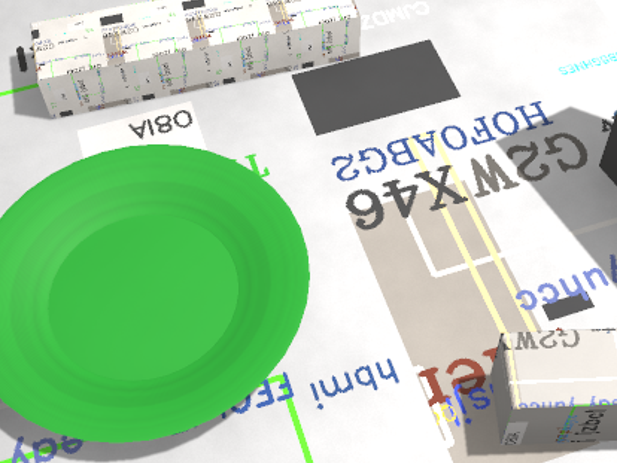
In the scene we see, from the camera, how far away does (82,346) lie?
0.522 m

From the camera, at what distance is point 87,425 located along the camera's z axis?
19.04 inches

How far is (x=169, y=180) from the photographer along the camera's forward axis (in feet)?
1.867

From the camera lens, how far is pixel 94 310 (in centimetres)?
53.4

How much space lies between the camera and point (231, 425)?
499 millimetres

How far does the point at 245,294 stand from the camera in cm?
53.3

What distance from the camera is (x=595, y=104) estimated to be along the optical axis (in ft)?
1.983

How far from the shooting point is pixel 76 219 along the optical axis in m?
0.561
